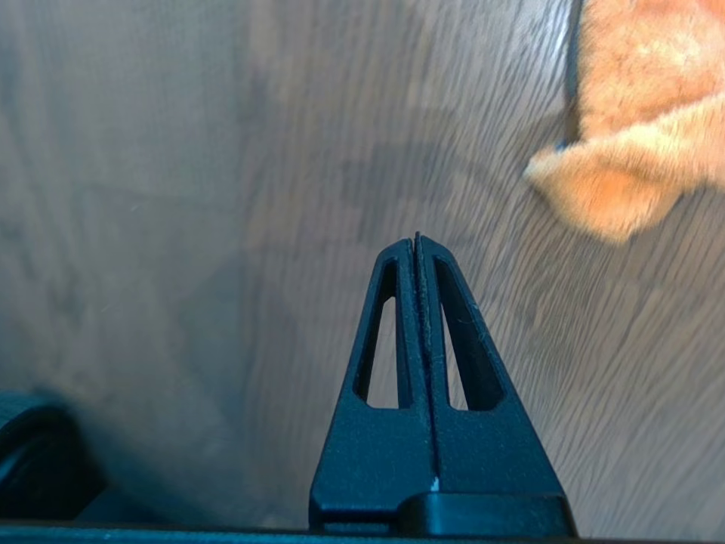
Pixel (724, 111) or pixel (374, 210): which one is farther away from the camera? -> pixel (374, 210)
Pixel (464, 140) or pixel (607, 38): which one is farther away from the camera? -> pixel (464, 140)
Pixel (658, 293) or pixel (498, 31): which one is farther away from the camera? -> pixel (658, 293)
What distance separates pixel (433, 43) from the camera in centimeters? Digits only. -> 28.1
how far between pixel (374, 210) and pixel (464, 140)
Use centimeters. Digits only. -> 7.6
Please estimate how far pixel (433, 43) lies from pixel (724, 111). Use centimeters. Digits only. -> 15.2
